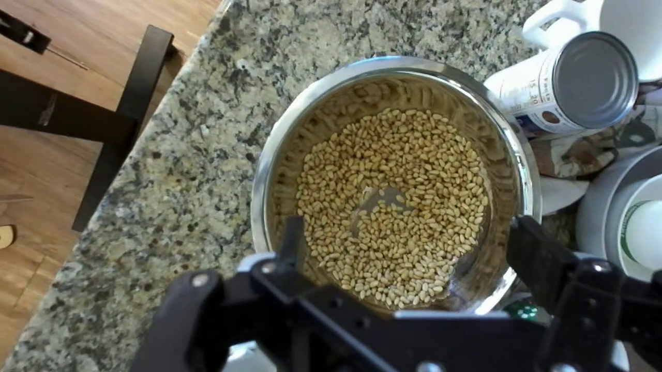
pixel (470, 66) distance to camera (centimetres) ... 39.3
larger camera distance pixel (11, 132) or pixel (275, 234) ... pixel (11, 132)
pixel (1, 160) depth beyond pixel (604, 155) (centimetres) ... 67.3
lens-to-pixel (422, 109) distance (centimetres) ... 36.3
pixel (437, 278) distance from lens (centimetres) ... 36.3
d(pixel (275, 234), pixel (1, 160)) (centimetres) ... 117.1
